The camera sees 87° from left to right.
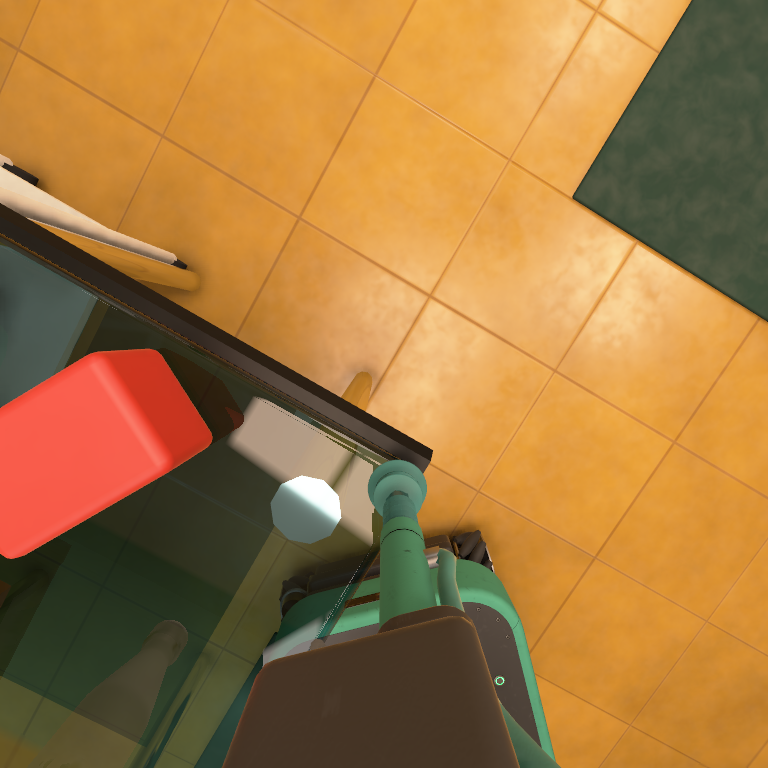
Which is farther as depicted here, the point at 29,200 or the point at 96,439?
the point at 29,200

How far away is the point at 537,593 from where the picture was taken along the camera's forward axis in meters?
1.007

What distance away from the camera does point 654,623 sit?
1.017 meters

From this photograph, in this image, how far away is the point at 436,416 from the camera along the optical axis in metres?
0.952

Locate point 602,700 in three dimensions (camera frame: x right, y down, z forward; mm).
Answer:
(566, 821, 1043)

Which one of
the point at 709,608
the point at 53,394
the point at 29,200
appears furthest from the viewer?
the point at 709,608

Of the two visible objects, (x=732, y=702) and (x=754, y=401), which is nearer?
(x=754, y=401)

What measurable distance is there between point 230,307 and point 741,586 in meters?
1.420

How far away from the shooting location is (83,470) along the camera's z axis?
17.1 cm

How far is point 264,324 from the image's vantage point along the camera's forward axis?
0.925 meters

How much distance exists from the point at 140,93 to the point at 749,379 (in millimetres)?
1511

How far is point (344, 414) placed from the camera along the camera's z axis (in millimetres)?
238

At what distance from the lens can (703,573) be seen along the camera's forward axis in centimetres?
100.1

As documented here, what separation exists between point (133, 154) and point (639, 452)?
134.0 cm

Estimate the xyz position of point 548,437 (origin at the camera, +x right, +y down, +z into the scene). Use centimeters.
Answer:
(39.2, 12.7, 95.8)

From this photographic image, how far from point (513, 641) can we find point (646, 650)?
55.8cm

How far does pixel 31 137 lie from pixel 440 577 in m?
1.237

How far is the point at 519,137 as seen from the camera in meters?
0.877

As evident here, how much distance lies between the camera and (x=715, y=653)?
1027 millimetres

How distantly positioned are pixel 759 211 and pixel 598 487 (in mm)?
708

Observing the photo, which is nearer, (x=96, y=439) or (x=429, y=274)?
(x=96, y=439)

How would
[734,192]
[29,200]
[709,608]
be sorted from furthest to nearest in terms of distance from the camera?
[709,608] > [734,192] > [29,200]

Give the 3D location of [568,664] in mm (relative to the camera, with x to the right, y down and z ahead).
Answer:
(473, 718, 1031)
